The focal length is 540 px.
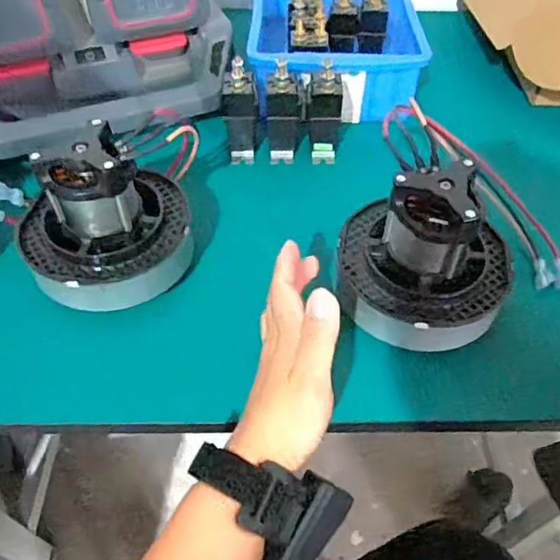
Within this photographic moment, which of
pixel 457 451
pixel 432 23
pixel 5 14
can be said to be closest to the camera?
pixel 5 14

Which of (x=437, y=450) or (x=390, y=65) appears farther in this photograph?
(x=437, y=450)

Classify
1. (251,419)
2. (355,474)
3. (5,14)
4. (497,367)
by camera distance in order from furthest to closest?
(355,474), (5,14), (497,367), (251,419)

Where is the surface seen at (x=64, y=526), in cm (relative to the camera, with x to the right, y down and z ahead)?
(-39.7, 45.5, 98.8)

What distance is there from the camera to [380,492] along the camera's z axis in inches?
45.20

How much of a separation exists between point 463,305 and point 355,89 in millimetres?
284

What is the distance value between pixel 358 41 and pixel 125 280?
1.301ft

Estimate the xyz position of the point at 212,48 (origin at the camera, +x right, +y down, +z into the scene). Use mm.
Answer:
(-67, -229, 543)

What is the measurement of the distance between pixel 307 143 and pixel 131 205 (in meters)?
0.207

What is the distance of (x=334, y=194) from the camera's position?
525mm

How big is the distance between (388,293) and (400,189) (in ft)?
0.239

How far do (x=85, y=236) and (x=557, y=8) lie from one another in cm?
49.3

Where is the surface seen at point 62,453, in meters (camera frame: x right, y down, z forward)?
(-0.405, 0.324, 1.006)

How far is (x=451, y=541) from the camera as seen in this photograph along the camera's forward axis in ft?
1.805

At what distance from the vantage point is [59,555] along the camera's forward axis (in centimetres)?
97.8

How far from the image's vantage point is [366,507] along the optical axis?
114.7cm

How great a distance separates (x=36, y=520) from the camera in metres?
0.942

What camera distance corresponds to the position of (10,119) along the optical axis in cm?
50.3

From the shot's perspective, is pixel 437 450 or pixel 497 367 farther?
pixel 437 450

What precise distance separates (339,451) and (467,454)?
0.273 metres

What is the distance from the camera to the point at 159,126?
1.322ft

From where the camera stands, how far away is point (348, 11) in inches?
22.92

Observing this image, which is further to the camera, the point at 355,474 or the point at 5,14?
the point at 355,474
